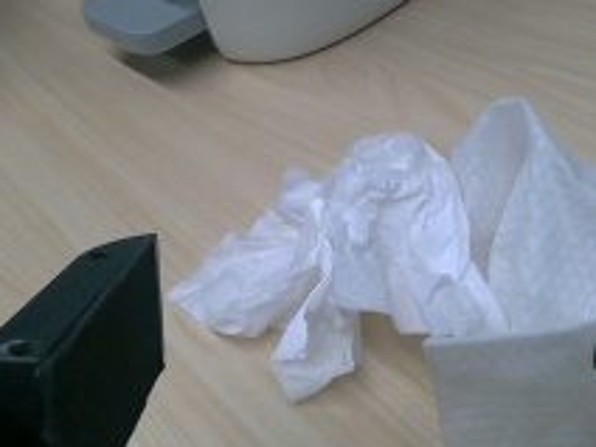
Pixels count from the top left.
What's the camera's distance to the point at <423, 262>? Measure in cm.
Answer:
15.5 centimetres
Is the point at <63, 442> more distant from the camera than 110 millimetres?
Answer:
No
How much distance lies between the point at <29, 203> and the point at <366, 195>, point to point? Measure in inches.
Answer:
6.3 inches
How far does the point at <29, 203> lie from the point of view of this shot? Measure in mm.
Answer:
259 millimetres
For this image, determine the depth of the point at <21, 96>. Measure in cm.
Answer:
32.1 centimetres
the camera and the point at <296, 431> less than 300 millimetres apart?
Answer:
Yes
